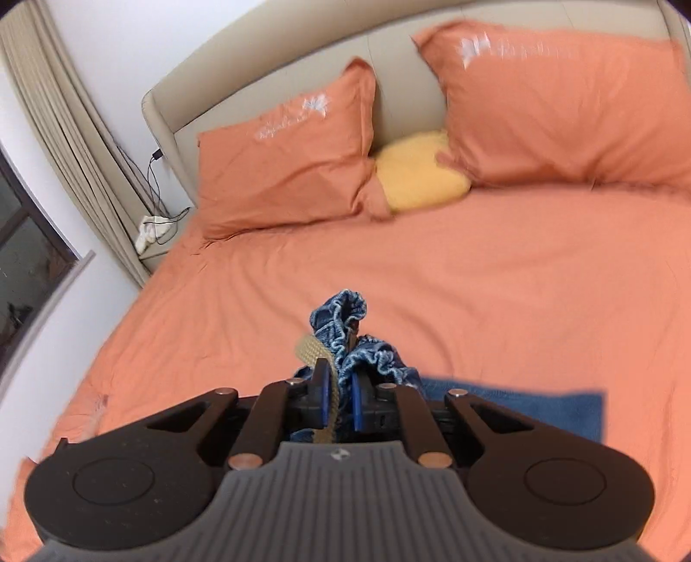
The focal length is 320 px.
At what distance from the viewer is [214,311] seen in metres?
0.694

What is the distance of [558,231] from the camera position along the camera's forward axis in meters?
0.430

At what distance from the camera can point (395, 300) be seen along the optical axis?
0.487 m

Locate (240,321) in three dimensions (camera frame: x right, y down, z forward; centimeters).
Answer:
(-20.7, 5.9, 63.0)

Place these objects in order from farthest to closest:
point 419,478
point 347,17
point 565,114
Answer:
point 347,17 > point 565,114 > point 419,478

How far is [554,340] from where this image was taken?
32.8 cm

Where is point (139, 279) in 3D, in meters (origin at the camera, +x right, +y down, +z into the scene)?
(-1.129, -0.079, 1.525)

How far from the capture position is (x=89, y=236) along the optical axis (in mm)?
1341

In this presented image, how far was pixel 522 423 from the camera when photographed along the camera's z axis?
0.218 feet

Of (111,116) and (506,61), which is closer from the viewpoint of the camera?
(506,61)

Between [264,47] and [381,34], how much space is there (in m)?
0.359

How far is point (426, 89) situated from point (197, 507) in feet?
2.743

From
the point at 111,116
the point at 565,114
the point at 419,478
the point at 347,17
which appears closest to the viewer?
the point at 419,478

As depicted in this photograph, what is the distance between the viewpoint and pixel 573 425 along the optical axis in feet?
0.830

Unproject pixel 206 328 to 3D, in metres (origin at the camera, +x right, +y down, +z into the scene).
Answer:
(-0.301, 0.078, 0.662)

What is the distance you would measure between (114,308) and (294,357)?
5.262 feet

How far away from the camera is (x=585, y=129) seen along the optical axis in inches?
15.43

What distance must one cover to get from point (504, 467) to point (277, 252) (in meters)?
0.740

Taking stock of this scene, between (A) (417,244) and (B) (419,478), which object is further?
(A) (417,244)

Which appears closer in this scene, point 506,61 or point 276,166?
point 506,61

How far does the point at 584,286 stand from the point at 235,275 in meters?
0.734

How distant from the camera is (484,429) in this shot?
6.5 cm

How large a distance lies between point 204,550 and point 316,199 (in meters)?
0.718
